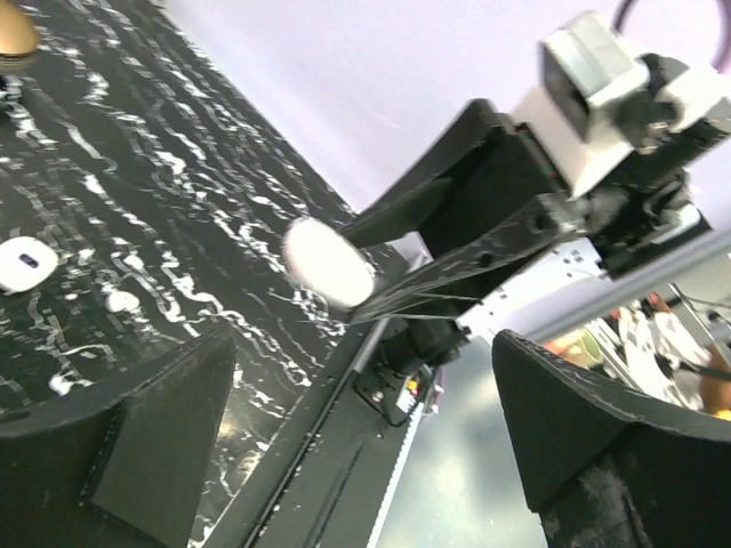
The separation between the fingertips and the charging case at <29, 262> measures 411 mm.
